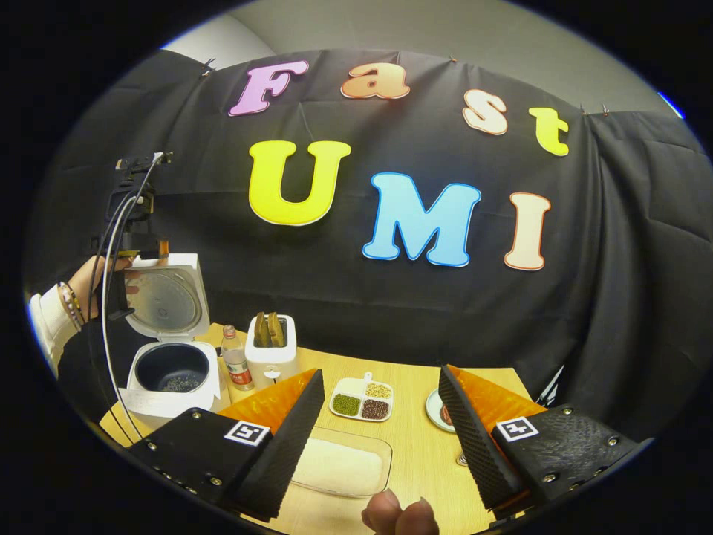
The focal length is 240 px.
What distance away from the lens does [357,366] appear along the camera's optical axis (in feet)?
2.268

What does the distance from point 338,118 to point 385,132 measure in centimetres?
16.1

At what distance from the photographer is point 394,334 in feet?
2.630

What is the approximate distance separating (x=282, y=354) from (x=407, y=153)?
2.349ft

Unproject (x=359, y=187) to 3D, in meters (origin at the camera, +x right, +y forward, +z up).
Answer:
(0.006, 0.687, 0.273)

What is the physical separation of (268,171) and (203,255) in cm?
41.5

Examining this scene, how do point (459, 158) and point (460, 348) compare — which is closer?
point (459, 158)

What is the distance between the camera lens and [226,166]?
0.666m

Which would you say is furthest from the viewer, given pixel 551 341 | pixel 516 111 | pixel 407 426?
pixel 551 341

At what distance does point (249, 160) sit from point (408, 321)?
32.10 inches

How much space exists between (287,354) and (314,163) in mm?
608

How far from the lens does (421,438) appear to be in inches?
16.19

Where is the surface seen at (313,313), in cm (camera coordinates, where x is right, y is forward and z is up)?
(-15.0, 79.6, -17.8)

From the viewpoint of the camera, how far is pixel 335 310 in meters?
0.790

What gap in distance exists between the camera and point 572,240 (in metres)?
0.651

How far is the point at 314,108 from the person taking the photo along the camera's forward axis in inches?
24.23

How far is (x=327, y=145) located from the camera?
0.644m

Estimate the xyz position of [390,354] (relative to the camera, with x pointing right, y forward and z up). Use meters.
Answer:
(0.119, 0.821, -0.360)

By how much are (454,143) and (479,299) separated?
2.011 ft

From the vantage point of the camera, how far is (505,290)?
0.729 m

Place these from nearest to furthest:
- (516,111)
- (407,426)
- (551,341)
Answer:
(407,426), (516,111), (551,341)

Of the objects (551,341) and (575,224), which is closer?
(575,224)

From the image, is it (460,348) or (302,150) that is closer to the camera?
(302,150)
